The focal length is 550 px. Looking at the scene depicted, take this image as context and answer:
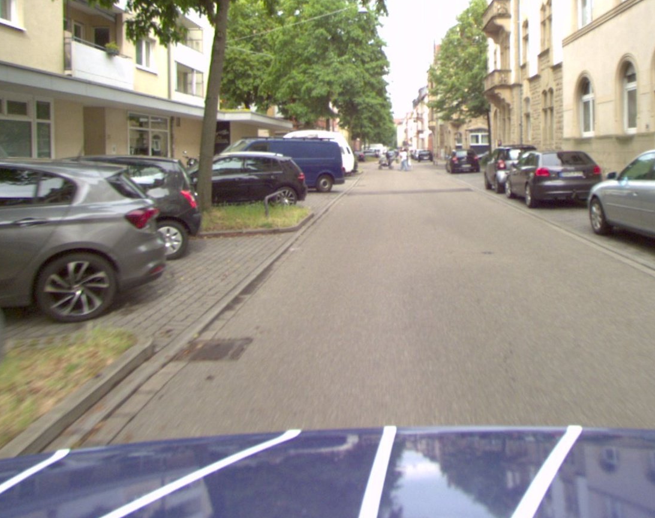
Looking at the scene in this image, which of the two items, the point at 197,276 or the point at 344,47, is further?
the point at 344,47

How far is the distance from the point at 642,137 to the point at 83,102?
15.7m

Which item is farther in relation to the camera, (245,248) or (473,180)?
(473,180)

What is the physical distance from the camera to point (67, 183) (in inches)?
213

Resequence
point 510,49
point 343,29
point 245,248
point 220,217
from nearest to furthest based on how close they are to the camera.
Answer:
point 245,248 → point 220,217 → point 510,49 → point 343,29

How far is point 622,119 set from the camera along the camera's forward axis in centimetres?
1428

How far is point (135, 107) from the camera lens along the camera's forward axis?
18531 millimetres

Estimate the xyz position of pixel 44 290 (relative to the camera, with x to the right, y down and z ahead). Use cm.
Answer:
(-241, 22, 521)

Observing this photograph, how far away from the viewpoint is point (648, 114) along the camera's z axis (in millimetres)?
12564

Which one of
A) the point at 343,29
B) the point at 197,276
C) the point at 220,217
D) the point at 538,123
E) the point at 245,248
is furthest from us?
the point at 343,29

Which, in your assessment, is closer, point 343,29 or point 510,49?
point 510,49

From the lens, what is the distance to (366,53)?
3102cm

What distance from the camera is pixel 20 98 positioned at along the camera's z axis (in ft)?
48.6

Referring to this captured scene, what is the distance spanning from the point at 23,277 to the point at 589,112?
18.1m

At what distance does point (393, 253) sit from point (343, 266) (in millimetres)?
873

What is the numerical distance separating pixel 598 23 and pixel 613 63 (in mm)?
1718

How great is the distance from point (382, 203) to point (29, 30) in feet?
35.2

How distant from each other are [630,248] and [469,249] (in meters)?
2.35

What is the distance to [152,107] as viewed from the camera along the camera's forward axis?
19096 mm

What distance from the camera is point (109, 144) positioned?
19383 millimetres

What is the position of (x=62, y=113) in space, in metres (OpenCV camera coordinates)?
(-7.72, -4.38, 16.70)

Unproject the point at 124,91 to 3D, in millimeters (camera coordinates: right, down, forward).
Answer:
(-6976, -5875, 19279)

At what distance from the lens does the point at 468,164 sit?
30.0 meters
